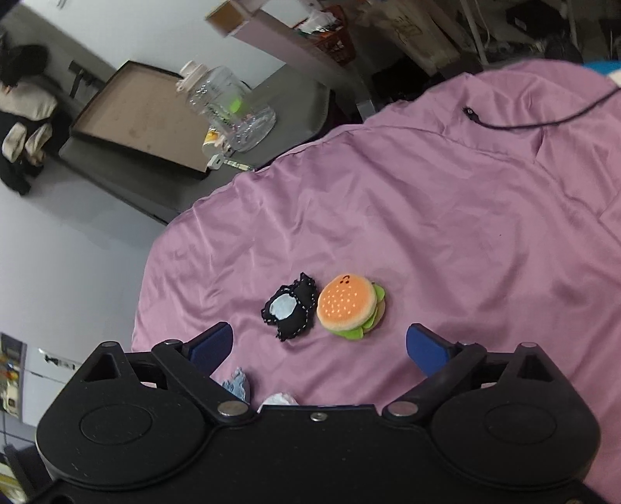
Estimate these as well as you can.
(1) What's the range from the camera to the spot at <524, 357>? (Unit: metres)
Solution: 0.070 m
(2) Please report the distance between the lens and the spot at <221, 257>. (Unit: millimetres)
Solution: 400 mm
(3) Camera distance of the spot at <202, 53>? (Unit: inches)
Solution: 26.0 in
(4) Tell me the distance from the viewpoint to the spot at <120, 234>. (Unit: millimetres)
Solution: 1322 mm
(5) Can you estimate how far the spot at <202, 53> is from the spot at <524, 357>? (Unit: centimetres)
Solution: 96.0 cm
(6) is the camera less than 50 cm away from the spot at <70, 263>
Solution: no
